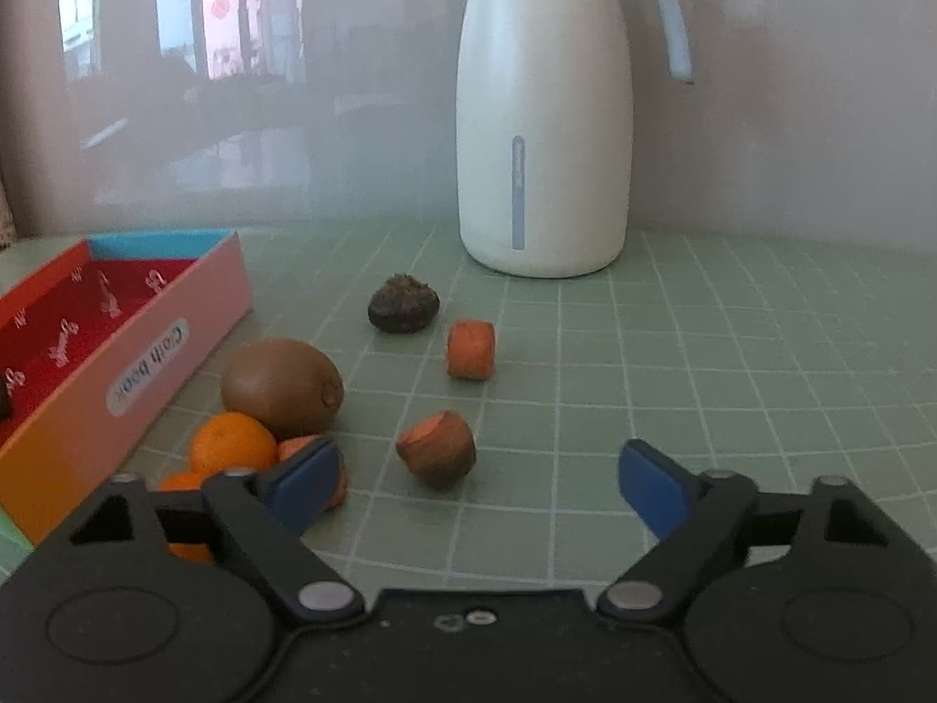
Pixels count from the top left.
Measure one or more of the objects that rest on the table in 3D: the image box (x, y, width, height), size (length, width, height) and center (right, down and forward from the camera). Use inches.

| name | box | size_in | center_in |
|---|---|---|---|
| brown chestnut | [396, 410, 81, 81] | [1.2, 0.7, 1.2] | [-0.5, 1.7, 8.3] |

